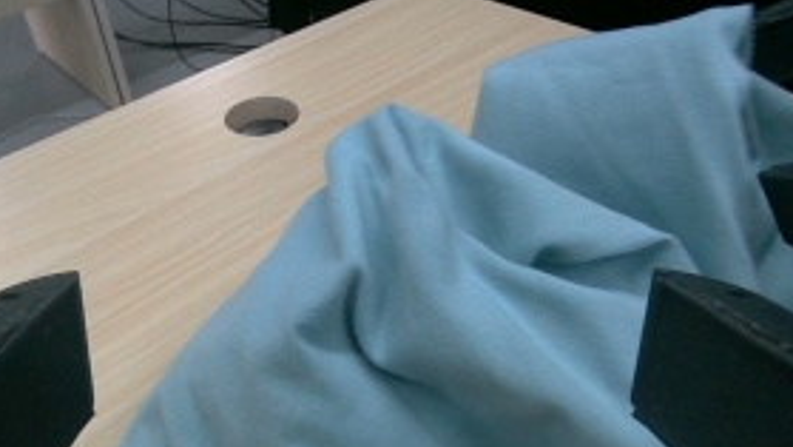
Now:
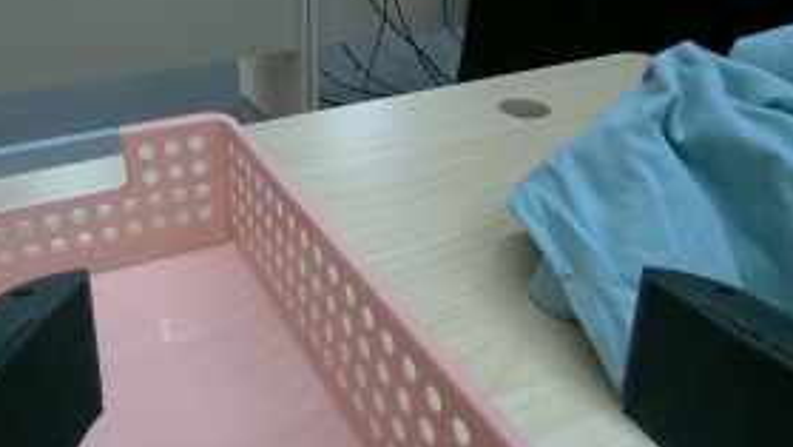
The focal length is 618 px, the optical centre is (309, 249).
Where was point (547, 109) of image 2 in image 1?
[294, 110]
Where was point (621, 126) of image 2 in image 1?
[257, 356]
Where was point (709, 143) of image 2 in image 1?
[433, 374]
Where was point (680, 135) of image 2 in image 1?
[380, 350]
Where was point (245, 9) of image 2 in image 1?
out of view
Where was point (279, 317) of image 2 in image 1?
out of view
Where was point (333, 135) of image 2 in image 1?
out of view
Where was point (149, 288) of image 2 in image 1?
out of view
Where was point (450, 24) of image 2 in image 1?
out of view
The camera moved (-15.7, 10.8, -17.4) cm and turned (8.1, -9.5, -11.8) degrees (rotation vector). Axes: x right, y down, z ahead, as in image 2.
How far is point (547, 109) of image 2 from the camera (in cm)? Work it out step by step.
In image 1: (294, 110)
Lens distortion: small
With the camera's turn undone = (294, 110) rotated by (-8.1, 9.5, 11.8) degrees = (415, 208)
Parallax in x = 415 − 547 = -132 px
Pixels from centre = 415 − 309 = 106 px
Depth = (focal length × move right − pixels from centre × move ahead) / parallax = (618 × (-15.7) − 106 × (-17.4)) / (-132) = (-9702.6 − (-1844.4)) / (-132) = -7858.2 / (-132) = 59.5 cm
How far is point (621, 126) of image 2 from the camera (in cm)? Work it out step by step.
In image 1: (257, 356)
Lens distortion: small
With the camera's turn undone = (257, 356) rotated by (-8.1, 9.5, 11.8) degrees = (328, 445)
Parallax in y = 445 − 126 = 319 px
Pixels from centre = 445 − 249 = 196 px
Depth = (focal length × move down − pixels from centre × move ahead) / parallax = (618 × 10.8 − 196 × (-17.4)) / 319 = (6674.4 − (-3410.4)) / 319 = 10084.8 / 319 = 31.6 cm
